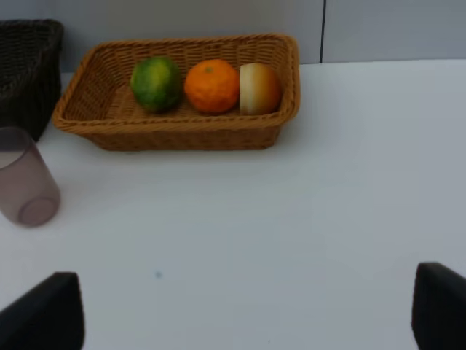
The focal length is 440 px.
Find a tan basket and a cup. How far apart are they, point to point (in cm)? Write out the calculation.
Tan basket: pixel (183, 134), depth ≈ 46.7 cm
Cup: pixel (25, 186), depth ≈ 40.7 cm
Offset in the image plane ≈ 14.8 cm
Depth offset = 46.7 - 40.7 = 6.0 cm
Distance = √(offset in the image plane² + depth offset²) = √(14.8² + 6.0²) = 16.0 cm
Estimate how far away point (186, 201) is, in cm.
45.1
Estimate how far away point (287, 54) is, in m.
0.524
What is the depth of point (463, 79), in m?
0.556
